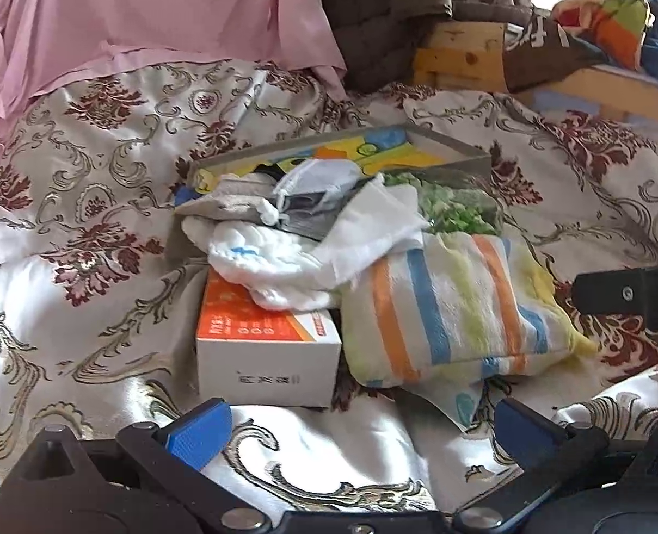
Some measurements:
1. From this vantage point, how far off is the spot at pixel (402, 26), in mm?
That's 777 mm.
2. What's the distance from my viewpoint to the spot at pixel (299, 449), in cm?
Approximately 18.0 cm.
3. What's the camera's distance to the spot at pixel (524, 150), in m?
0.477 m or so.
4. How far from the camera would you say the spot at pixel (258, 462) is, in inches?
6.5 in.
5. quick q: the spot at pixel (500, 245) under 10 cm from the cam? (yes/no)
No.
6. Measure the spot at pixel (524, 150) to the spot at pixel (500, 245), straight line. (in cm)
I get 29.4 cm.
